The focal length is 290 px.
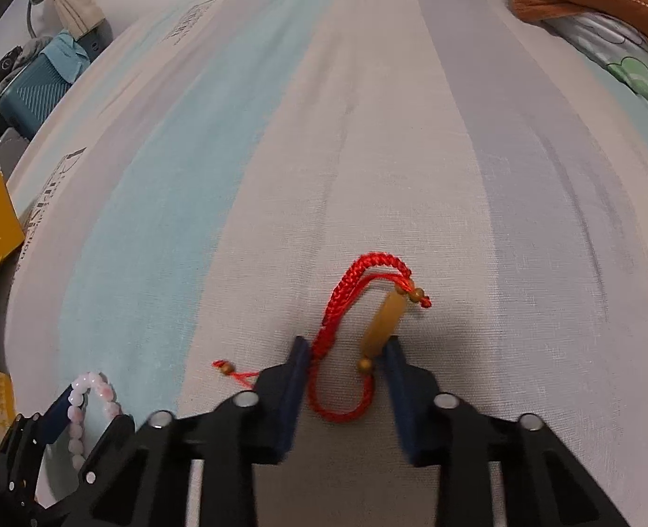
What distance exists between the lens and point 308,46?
27.0 cm

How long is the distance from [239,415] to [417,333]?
80 millimetres

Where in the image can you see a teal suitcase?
(32, 91)

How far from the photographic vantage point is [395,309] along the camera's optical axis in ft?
0.368

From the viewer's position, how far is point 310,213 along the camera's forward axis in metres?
0.154

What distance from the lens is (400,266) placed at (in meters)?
0.127

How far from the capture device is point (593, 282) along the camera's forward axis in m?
0.108

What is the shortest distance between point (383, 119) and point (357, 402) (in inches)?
7.06

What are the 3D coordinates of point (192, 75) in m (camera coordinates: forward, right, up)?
(0.293, -0.176, 0.244)

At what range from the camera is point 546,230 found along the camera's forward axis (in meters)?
0.128

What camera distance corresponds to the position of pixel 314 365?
4.59 inches

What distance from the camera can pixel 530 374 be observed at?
98mm

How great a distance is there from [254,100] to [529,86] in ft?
0.893

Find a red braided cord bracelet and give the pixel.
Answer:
(337, 307)

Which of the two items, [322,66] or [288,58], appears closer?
[322,66]

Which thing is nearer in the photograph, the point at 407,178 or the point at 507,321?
the point at 507,321

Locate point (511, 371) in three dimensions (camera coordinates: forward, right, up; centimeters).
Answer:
(10.1, 8.1, -4.7)

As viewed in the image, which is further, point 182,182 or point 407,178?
point 182,182

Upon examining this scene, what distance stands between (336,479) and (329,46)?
376 millimetres

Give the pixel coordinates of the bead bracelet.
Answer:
(76, 415)
